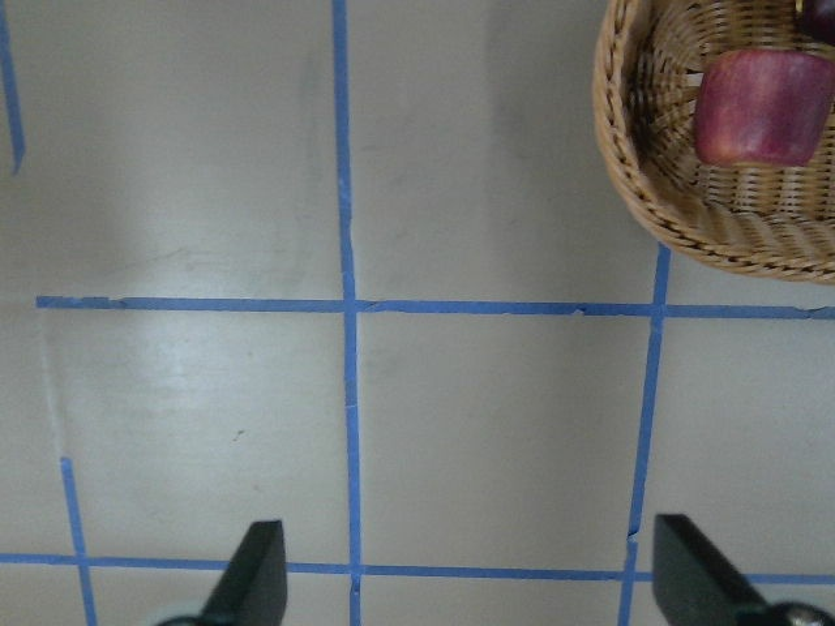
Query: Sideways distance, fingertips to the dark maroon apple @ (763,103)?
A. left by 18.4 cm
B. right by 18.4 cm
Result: B.
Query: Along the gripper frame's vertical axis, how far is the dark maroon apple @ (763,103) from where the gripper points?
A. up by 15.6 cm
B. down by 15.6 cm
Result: A.
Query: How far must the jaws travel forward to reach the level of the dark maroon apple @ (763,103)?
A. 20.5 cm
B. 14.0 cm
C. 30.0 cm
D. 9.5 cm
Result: A.
